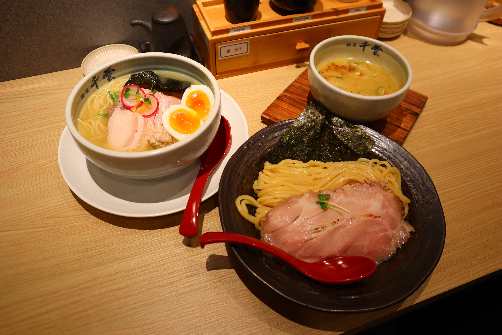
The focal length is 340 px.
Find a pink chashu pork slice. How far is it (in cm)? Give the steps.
Location: (338, 228)
Edges: (261, 230), (407, 222)
Span in the image = sqrt((407 - 261)^2 + (230 - 222)^2) = 146 px
Actual span ≈ 16.9 cm
Distance = focal length * actual span / span in the image = 340 * 16.9 / 146 = 39.4 cm
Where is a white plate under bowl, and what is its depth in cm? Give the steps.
Location: (143, 190)
Edges: (71, 190), (246, 140)
Span in the image = sqrt((246 - 71)^2 + (190 - 140)^2) = 182 px
Actual span ≈ 21.8 cm
Distance = focal length * actual span / span in the image = 340 * 21.8 / 182 = 40.7 cm
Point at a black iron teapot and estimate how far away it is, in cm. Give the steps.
Location: (167, 32)
Edges: (133, 19), (191, 52)
Span in the image = sqrt((191 - 133)^2 + (52 - 19)^2) = 67 px
Actual span ≈ 10.7 cm
Distance = focal length * actual span / span in the image = 340 * 10.7 / 67 = 54.3 cm
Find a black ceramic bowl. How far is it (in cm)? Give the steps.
Location: (385, 274)
Edges: (218, 198), (439, 256)
Span in the image = sqrt((439 - 218)^2 + (256 - 198)^2) = 228 px
Actual span ≈ 24.7 cm
Distance = focal length * actual span / span in the image = 340 * 24.7 / 228 = 36.8 cm
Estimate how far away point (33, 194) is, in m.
0.443
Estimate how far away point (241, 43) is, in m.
0.560
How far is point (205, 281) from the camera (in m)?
0.389
